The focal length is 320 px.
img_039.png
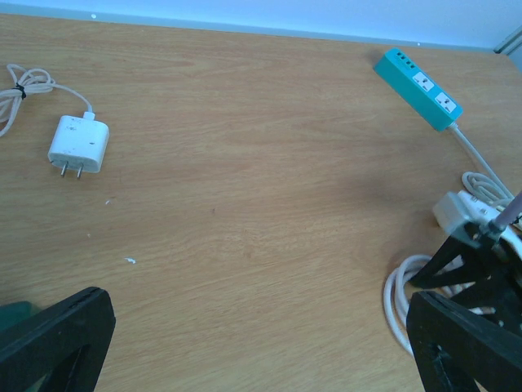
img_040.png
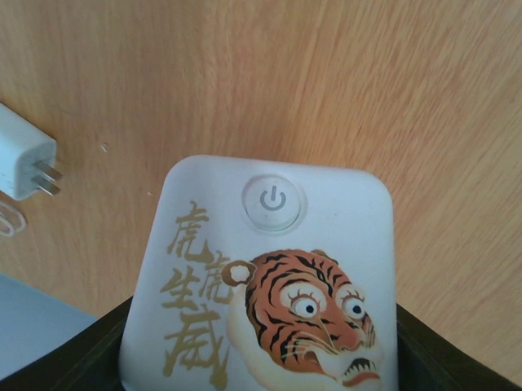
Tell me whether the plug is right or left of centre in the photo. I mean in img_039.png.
left
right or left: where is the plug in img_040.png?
left
